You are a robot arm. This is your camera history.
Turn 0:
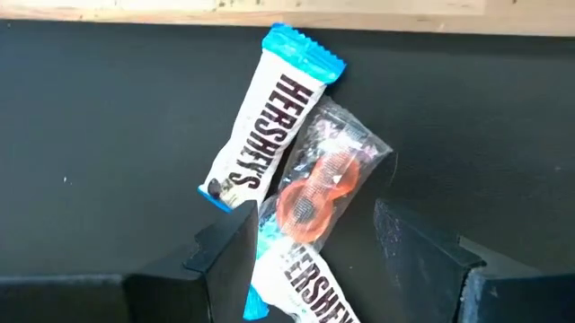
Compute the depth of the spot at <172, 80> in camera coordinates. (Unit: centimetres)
14.9
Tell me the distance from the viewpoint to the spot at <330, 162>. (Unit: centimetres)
11.7
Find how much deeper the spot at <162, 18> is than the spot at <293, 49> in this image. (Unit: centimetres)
2.8
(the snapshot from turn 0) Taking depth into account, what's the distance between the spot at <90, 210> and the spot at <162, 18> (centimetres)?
13.3
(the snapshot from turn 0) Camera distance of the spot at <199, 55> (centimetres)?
14.1
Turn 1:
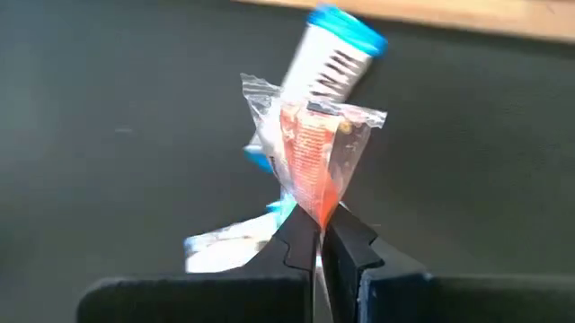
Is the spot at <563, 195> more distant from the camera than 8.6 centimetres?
yes
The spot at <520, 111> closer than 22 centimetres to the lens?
yes
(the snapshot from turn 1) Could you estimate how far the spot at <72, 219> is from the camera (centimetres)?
25.4
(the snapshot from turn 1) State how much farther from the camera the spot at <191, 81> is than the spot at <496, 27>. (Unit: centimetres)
6.3
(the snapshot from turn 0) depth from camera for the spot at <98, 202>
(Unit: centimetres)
18.5
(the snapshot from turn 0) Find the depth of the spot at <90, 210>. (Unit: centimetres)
19.0
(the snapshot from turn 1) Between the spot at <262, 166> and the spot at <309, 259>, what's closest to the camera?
spot at <309, 259>
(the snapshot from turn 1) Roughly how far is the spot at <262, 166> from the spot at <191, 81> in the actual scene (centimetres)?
7.0
